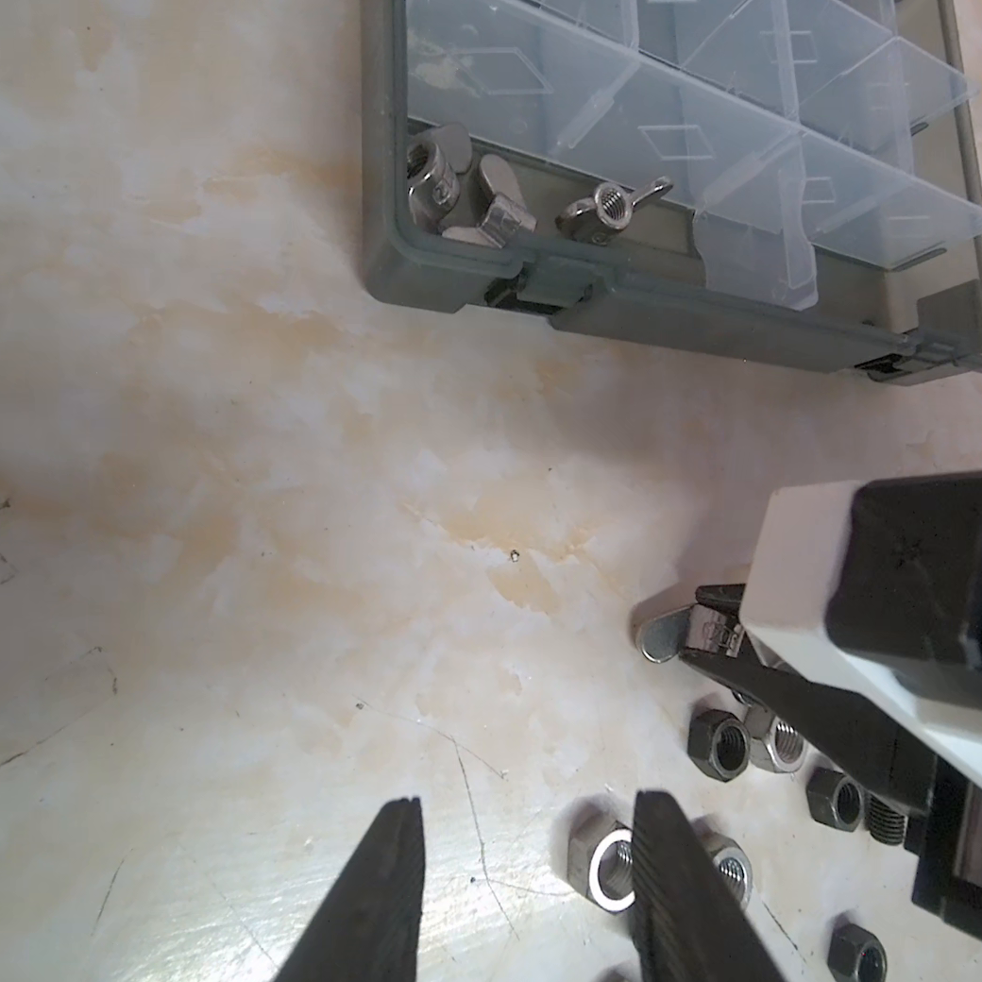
- Suppose the image is cut down the middle and the two halves trade places. Would the black nut located at (717, 736) then sit in the left-hand half?
- yes
- To push the black nut located at (717, 736) off the nearer of the photo's left and right edges, which side of it do I poke, right or left?
- left
